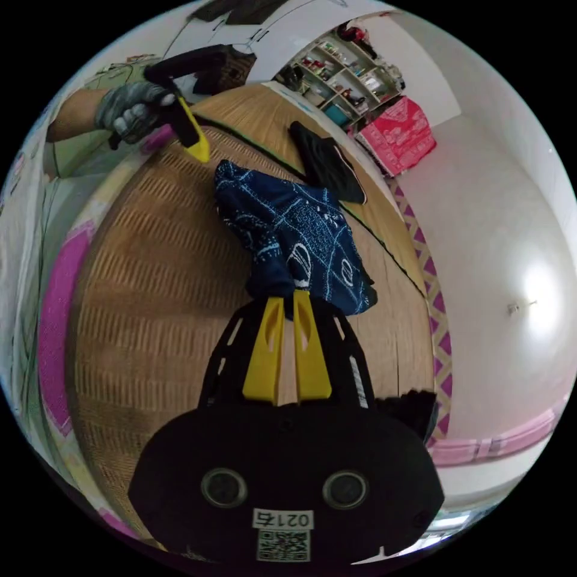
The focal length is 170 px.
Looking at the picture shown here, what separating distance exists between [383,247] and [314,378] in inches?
23.70

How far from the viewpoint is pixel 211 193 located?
162mm

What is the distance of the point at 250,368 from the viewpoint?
0.068 metres

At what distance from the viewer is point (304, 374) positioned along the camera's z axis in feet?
0.214

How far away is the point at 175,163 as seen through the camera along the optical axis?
0.136 meters

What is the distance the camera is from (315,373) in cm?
6.6

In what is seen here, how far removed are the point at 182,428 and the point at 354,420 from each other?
5.7cm

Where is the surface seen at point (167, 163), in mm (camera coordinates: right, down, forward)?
(-140, -150, 130)

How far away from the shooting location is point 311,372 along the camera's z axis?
0.216 ft

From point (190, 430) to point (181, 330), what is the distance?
9.6 centimetres

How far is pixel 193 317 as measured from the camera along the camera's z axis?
12.4cm

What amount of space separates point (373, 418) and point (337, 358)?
31 mm

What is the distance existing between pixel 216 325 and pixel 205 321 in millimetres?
10

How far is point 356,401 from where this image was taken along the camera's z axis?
0.054 metres

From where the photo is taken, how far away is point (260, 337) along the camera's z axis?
8.1cm

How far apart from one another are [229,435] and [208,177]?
0.234 m

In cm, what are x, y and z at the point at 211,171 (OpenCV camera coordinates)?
(-9.6, -15.2, 16.8)

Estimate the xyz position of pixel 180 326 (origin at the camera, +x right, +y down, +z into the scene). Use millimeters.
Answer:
(-86, 26, 118)
